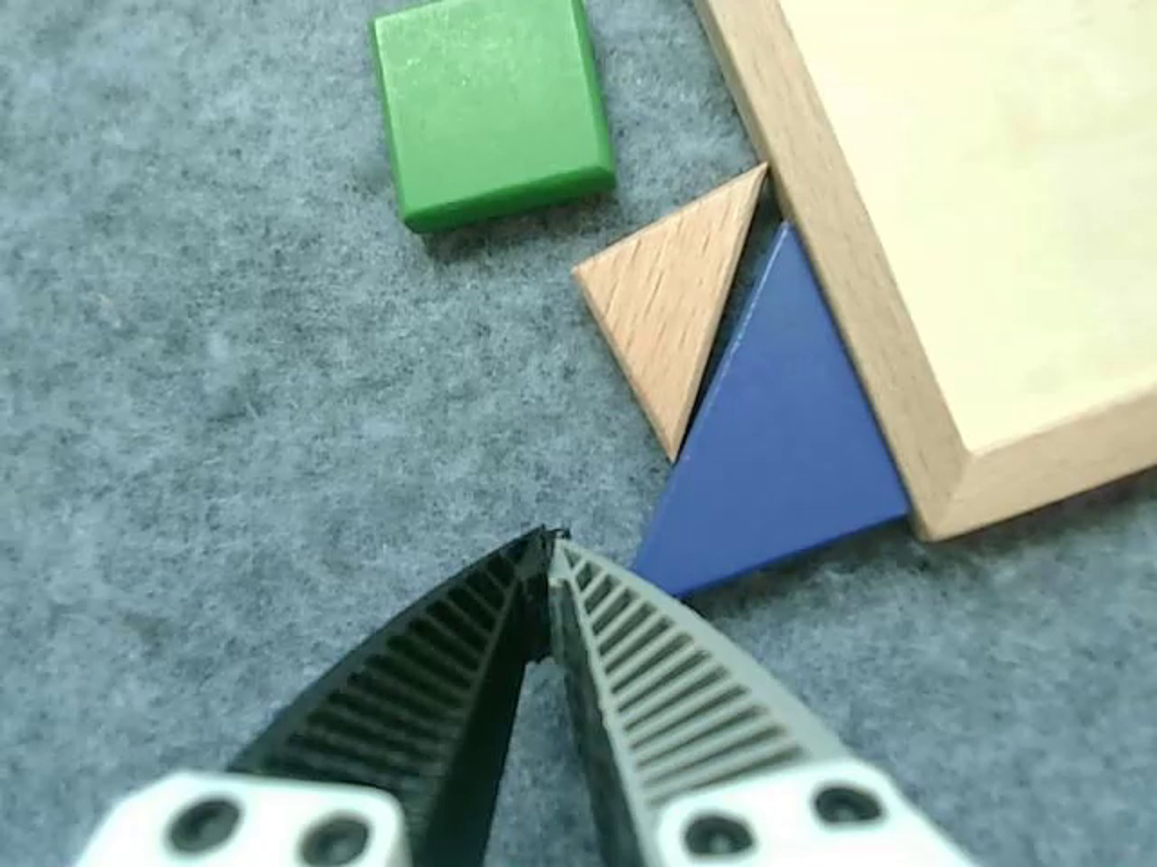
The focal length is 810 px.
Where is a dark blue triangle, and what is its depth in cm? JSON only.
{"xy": [780, 436], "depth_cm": 12.0}
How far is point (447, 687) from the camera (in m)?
0.094
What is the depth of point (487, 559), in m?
0.117
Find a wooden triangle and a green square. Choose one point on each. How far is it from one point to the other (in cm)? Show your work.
Wooden triangle: pixel (678, 300), depth ≈ 12.4 cm
Green square: pixel (492, 105), depth ≈ 12.9 cm
Gap in the image plane ≈ 4.3 cm
Depth gap = 12.9 - 12.4 = 0.5 cm
Straight-line distance = √(gap in the image plane² + depth gap²) = √(4.3² + 0.5²) = 4.3 cm
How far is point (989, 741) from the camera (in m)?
0.123
